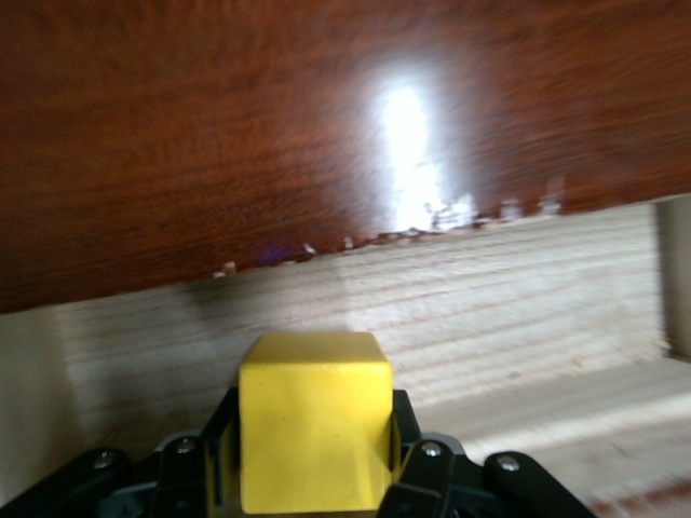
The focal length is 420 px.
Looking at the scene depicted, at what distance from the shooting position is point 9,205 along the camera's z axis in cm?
10.0

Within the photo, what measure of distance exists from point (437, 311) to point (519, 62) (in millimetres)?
119

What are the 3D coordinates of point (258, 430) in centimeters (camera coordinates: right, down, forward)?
(-2.9, 5.4, 13.3)

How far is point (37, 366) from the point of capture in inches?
6.53

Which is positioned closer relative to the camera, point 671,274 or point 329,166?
point 329,166

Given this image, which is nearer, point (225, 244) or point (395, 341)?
point (225, 244)

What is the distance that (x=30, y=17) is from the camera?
99mm

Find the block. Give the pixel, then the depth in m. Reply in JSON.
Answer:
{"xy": [314, 419], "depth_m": 0.134}

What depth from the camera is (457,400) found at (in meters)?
0.20

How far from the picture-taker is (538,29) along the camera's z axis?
0.11m

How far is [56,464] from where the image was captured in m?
0.17

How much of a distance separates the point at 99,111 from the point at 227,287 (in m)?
0.10

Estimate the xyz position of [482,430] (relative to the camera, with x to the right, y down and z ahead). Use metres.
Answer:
(0.057, 0.073, 0.178)

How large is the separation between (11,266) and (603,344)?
0.800 ft

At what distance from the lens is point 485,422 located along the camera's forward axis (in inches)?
7.21

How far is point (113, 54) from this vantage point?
101mm

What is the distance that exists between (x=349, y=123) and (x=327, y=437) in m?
0.10
